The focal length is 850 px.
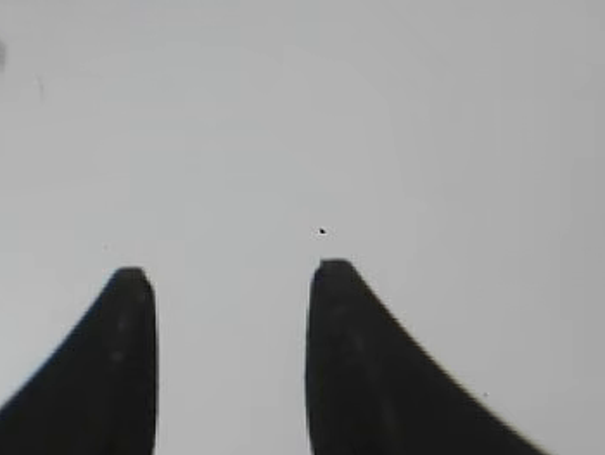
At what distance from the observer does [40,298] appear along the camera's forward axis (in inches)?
14.24

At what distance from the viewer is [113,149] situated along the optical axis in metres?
0.404

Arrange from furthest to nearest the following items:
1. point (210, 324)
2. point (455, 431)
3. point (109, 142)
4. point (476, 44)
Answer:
1. point (476, 44)
2. point (109, 142)
3. point (210, 324)
4. point (455, 431)

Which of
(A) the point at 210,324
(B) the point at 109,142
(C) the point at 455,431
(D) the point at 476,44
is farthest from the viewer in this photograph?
(D) the point at 476,44

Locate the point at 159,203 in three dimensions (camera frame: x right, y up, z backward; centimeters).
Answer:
(-6.6, 1.1, -39.0)

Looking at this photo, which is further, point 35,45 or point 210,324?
point 35,45

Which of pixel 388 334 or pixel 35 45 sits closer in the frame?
pixel 388 334

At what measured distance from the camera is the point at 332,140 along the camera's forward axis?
0.416m

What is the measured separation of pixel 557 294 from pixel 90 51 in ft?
0.850

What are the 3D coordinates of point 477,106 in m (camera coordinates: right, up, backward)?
(0.089, 0.061, -0.433)

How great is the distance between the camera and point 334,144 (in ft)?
1.360

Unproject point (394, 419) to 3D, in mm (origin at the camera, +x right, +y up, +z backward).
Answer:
(9, -18, -83)

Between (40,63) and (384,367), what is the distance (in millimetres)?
382

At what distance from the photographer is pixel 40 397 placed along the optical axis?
83 mm

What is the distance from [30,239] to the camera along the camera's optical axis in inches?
14.81

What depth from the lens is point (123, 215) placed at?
0.386 m

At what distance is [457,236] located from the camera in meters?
0.392

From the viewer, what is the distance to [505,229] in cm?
39.6

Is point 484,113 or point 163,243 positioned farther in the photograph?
point 484,113

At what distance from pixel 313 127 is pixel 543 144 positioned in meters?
0.112

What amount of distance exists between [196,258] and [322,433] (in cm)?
27.1

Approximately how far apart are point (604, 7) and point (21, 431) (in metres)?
0.464

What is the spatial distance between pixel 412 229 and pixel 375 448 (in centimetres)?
31.4
